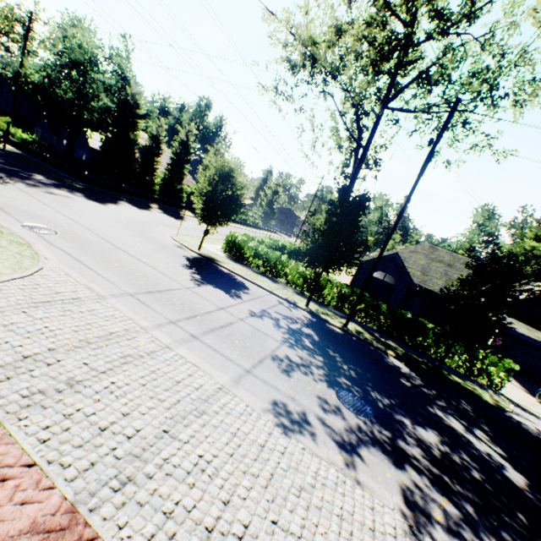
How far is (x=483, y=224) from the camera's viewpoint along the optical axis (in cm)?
7181

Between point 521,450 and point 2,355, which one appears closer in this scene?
point 2,355

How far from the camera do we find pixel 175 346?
696 centimetres

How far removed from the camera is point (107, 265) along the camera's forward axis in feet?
32.9

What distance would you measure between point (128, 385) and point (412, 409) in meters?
8.59

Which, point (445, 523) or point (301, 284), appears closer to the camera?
point (445, 523)

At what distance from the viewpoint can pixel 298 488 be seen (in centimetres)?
451

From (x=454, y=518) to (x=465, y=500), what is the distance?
0.90 metres

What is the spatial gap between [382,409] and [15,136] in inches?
1767

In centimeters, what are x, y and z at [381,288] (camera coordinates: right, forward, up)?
(1020, 2483, -167)

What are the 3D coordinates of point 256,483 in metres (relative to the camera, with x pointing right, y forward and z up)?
(-0.22, 4.27, -3.37)

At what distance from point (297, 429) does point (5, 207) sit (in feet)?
47.5

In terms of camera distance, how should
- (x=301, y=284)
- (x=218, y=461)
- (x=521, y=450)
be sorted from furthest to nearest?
(x=301, y=284) → (x=521, y=450) → (x=218, y=461)

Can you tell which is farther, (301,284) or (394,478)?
(301,284)

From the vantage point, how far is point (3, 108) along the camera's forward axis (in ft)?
150

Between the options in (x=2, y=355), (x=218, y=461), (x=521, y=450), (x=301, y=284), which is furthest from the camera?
(x=301, y=284)

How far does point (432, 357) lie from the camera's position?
52.6ft

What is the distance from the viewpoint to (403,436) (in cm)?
720

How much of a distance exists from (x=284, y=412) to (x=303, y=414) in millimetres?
510

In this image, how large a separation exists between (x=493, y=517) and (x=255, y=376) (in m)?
5.81

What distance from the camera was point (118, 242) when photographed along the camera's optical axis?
13203 millimetres

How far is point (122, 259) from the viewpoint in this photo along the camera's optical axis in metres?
11.2

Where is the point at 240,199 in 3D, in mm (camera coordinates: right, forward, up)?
(-1787, 16109, 4204)
